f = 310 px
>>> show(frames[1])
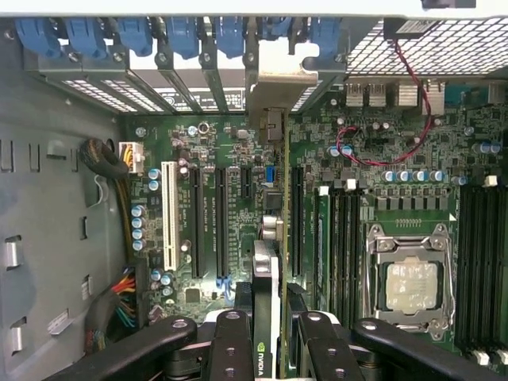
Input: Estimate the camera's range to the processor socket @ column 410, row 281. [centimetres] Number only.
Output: 25.8
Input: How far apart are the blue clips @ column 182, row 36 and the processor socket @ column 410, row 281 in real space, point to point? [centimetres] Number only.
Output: 24.9
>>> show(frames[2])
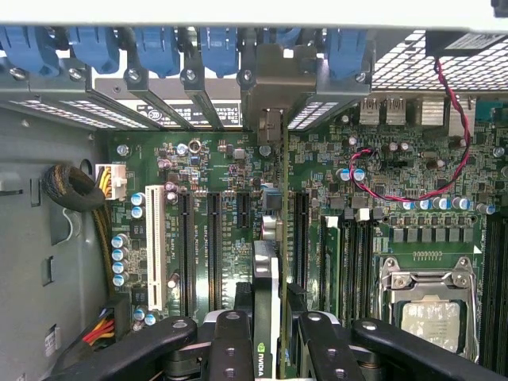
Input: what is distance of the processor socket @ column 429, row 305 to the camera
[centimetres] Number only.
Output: 22.6
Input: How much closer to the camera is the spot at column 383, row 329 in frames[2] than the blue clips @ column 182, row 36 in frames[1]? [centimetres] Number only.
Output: 3.1
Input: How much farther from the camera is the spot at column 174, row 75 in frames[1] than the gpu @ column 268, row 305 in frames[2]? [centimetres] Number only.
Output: 2.4
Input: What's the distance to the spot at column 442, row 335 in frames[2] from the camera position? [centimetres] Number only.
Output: 22.7
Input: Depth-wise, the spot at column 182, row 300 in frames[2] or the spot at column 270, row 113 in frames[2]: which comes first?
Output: spot at column 270, row 113 in frames[2]
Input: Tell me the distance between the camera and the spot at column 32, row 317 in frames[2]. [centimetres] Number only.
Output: 15.3
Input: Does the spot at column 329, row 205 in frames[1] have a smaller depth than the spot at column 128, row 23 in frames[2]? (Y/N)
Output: N
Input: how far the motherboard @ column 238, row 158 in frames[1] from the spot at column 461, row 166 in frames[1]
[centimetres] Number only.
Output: 18.7
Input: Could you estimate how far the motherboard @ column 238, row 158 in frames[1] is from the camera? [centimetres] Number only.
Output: 25.5
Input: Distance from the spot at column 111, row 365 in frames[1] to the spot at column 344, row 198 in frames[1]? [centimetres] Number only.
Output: 21.3
